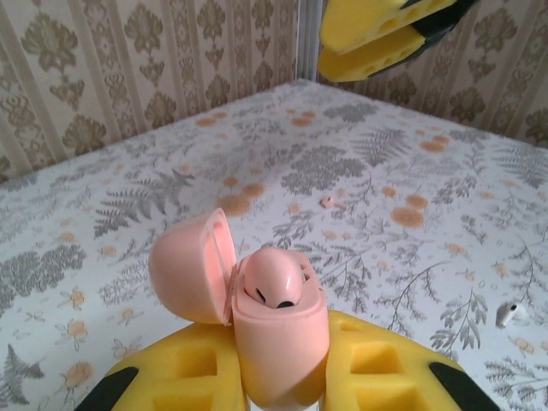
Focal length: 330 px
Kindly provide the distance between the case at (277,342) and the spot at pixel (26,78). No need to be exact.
About 0.54 m.
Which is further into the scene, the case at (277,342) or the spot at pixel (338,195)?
The spot at pixel (338,195).
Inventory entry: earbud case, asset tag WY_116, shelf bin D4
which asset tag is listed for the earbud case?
WY_116
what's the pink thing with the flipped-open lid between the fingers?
It's an earbud charging case.
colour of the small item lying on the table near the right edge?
white with a dark spot
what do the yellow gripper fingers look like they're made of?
They look like they're made of plastic.
